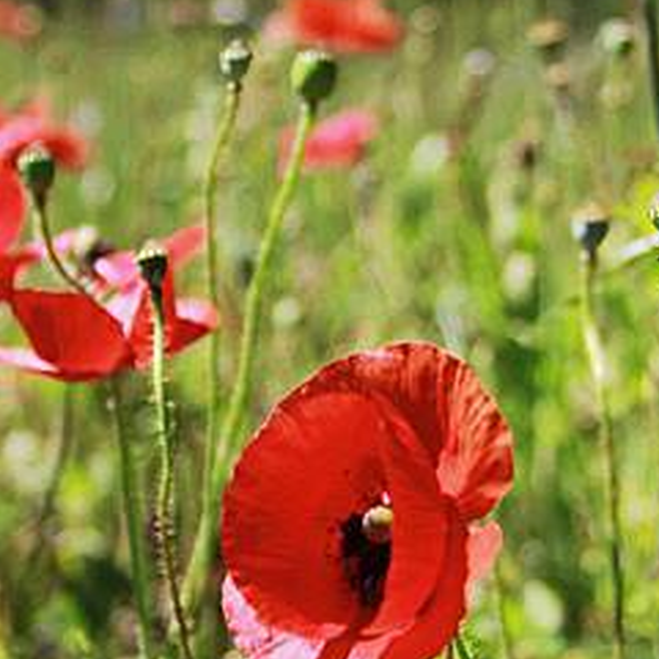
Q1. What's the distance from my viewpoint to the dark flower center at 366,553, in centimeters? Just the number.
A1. 62.9

